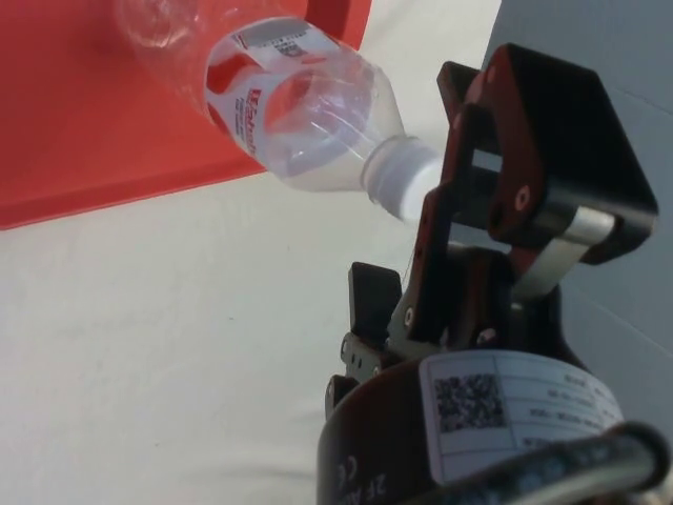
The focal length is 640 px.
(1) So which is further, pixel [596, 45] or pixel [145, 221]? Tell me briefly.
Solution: Pixel [596, 45], I'd say.
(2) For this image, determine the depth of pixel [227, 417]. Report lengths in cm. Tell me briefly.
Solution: Estimated at 71.9 centimeters.
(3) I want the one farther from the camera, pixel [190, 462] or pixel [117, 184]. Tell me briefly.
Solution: pixel [190, 462]
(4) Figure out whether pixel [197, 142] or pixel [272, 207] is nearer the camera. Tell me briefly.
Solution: Looks like pixel [197, 142].
